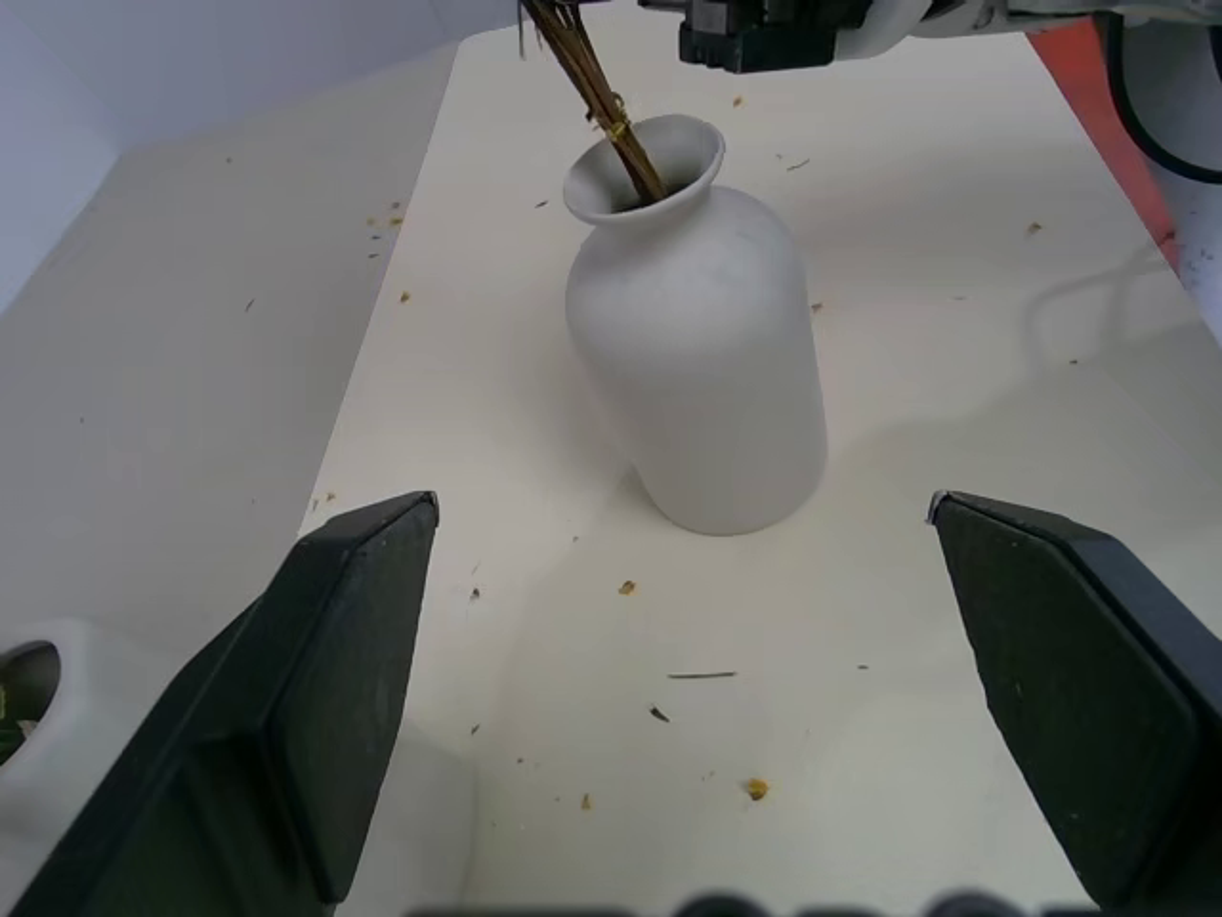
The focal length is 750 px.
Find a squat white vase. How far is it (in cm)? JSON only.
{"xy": [690, 306], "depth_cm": 21.3}
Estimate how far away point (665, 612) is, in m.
0.281
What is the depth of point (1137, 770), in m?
0.065
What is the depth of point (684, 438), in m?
0.248
